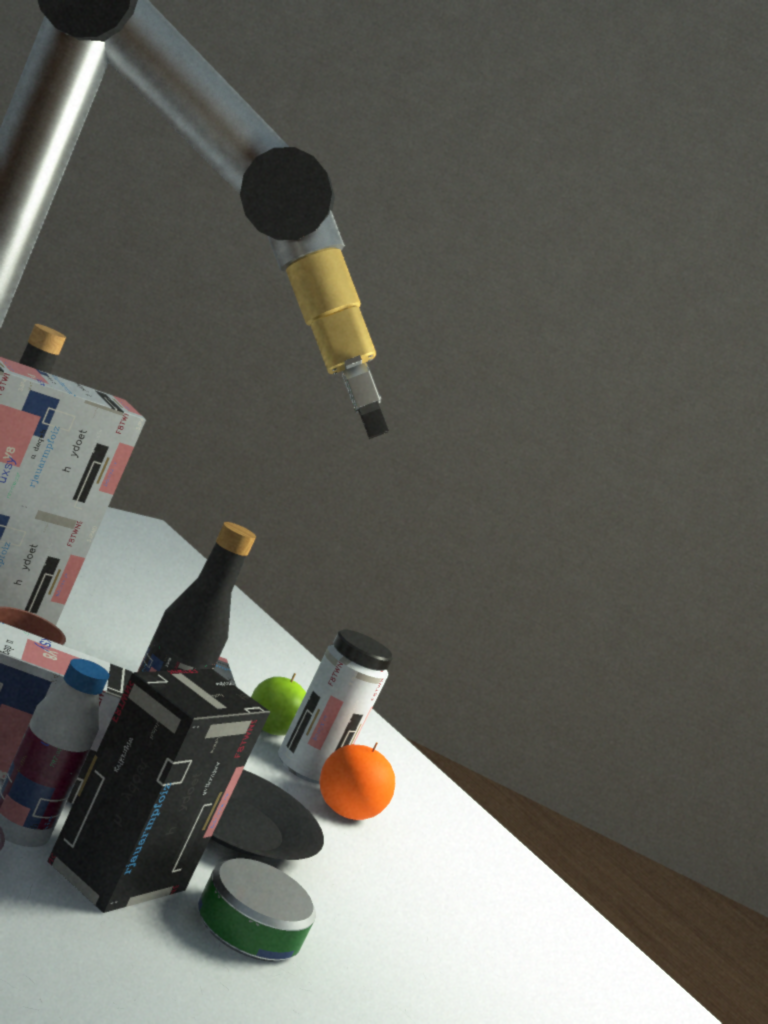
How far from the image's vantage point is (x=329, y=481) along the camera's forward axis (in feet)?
11.586

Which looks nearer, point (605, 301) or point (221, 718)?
point (221, 718)

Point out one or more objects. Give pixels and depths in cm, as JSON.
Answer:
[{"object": "can", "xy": [256, 910], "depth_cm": 94.6}, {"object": "jar", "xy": [335, 703], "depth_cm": 128.0}]

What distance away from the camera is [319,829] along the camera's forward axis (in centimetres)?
115.6

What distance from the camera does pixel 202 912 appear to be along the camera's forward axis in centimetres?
96.5

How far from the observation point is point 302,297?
1370 mm

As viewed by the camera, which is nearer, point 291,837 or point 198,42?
point 291,837

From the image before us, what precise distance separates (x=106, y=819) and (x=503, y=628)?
2657mm

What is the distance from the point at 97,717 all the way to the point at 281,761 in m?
0.385

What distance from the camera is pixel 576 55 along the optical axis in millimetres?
3313

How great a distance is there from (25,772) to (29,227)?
61.7cm

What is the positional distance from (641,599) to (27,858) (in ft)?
8.861

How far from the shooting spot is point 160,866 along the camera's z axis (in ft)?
3.117

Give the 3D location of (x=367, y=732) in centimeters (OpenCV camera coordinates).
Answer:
(-1.9, 25.5, 151.2)

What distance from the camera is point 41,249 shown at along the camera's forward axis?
11.617 feet

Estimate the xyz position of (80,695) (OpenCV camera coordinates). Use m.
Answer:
(-0.218, 0.132, 0.942)

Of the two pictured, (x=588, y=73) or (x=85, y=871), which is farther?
(x=588, y=73)

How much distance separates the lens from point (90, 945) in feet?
2.877
